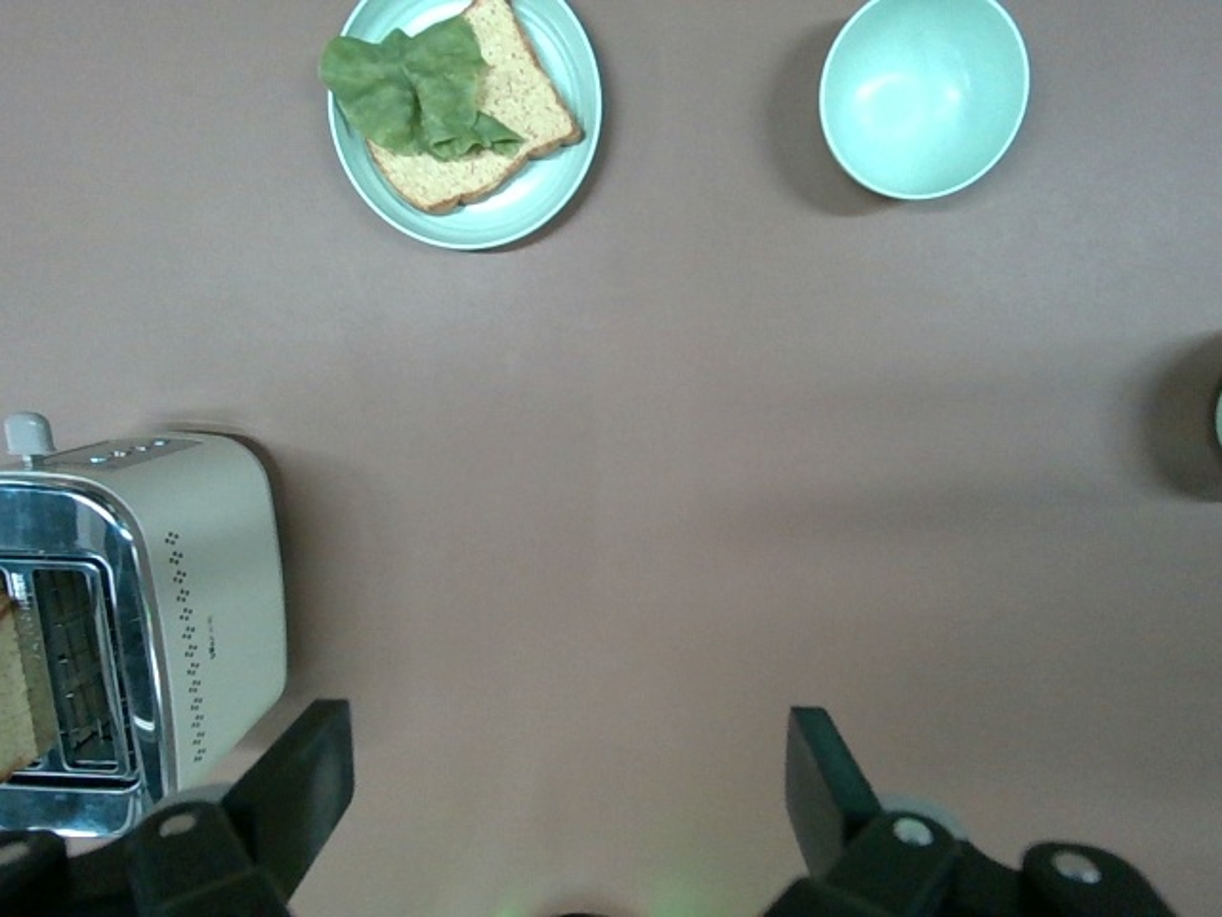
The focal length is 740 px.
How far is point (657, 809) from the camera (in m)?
0.661
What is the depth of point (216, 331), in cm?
59.4
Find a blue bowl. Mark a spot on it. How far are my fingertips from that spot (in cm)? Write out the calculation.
Where the fingertips would meet: at (570, 746), depth ≈ 16.4 cm
Blue bowl: at (927, 77), depth ≈ 51.8 cm
Ahead = object depth − fingertip depth = 51.8 − 16.4 = 35.4 cm
Right of the fingertips ≈ 22.9 cm
Down from the fingertips ≈ -33.7 cm
Total distance = √(ahead² + right² + down²) = √(35.4² + 22.9² + (-33.7)²) = 54.0 cm
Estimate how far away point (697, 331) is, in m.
0.575
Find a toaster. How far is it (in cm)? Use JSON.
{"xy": [142, 581], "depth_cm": 45.4}
